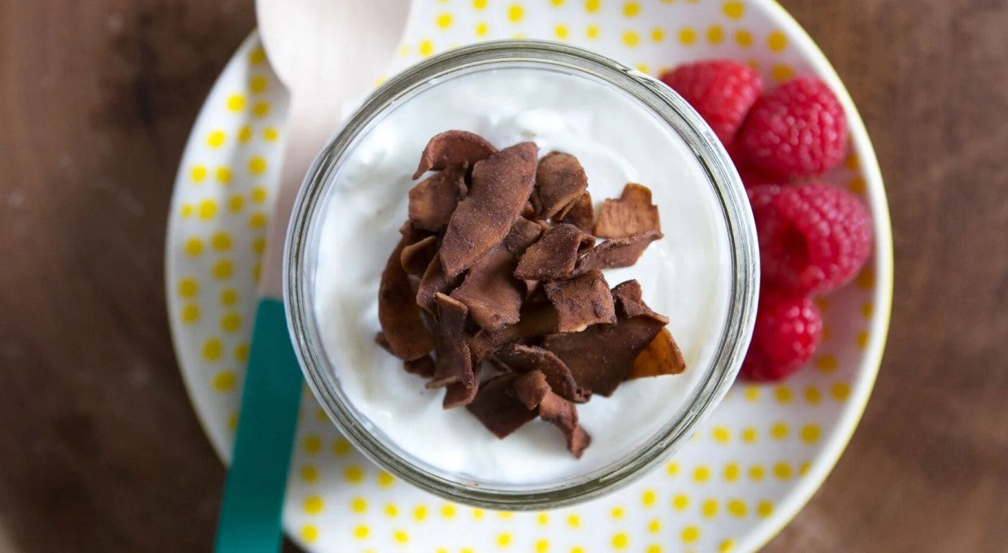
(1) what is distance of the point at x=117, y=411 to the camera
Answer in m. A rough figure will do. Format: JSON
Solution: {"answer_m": 0.26}
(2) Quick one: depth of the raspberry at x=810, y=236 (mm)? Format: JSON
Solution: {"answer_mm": 231}
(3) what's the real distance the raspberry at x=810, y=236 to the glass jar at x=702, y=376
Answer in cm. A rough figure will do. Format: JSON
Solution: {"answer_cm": 4}
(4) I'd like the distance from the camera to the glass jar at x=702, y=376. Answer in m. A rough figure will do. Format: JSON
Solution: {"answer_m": 0.22}
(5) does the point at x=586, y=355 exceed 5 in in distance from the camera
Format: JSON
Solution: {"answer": true}
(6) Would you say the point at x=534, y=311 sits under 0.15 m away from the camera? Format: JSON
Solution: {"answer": false}
